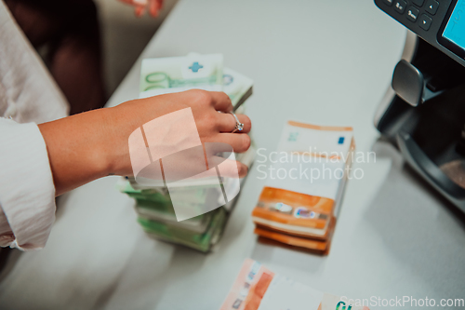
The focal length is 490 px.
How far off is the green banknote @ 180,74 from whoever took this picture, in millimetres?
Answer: The camera is 452 millimetres from the green banknote @ 180,74.
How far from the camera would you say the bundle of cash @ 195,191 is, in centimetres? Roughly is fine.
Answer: About 41 centimetres.
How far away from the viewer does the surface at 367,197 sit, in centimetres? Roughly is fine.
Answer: About 45 centimetres.
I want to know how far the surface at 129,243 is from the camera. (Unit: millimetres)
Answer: Roughly 464 millimetres from the viewpoint.
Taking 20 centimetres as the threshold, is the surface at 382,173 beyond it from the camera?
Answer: Yes
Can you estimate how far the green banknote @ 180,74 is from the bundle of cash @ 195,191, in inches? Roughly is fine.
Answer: Close to 4 inches.
